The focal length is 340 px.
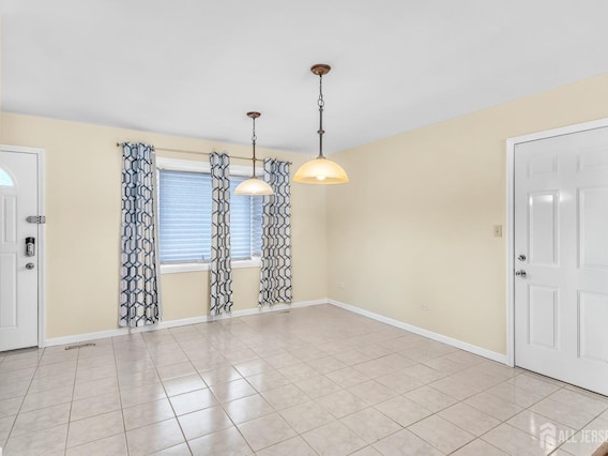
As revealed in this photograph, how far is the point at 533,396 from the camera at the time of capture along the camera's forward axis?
2.80m

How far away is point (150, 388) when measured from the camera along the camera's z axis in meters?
3.04

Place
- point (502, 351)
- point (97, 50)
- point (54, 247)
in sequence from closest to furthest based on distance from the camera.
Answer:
point (97, 50) → point (502, 351) → point (54, 247)

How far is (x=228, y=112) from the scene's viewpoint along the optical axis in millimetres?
3873

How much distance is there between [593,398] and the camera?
2.74 meters

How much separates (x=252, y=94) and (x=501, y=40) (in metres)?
2.14

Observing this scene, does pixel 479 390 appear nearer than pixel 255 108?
Yes

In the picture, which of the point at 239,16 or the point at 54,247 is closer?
the point at 239,16

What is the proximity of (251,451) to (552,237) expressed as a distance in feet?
10.2

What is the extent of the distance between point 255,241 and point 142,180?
1951 mm

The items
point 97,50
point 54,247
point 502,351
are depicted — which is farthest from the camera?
point 54,247

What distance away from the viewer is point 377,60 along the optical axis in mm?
2634

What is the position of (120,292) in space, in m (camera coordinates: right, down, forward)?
(-2.38, 0.84, 4.46)

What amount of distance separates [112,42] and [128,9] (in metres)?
0.46

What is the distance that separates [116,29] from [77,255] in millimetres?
3038

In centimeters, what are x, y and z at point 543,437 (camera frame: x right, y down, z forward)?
(162, 142, 227)

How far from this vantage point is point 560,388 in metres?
2.93

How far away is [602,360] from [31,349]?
5776 millimetres

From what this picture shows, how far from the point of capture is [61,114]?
3940mm

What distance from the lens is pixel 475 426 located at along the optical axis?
2.40m

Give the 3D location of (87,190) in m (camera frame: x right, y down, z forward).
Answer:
(-2.73, -0.48, 4.34)

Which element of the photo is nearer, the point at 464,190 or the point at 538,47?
the point at 538,47

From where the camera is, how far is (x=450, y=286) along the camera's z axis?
13.1 feet
